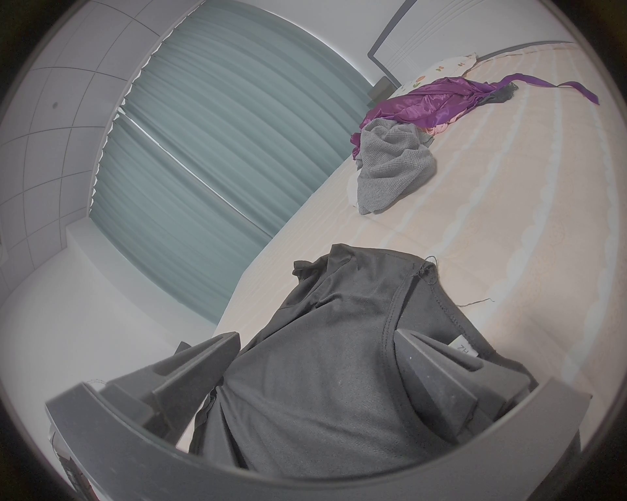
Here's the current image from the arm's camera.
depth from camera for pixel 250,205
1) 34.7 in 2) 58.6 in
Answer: 2) 58.6 in
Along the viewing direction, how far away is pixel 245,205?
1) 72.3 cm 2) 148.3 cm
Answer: 2) 148.3 cm
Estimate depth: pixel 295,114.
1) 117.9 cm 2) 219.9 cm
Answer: 1) 117.9 cm
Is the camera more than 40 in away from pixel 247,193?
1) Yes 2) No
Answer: 1) Yes
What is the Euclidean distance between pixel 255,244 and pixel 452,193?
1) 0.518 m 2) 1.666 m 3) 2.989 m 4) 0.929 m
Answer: 2) 1.666 m
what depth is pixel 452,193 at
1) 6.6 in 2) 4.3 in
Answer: 1) 6.6 in
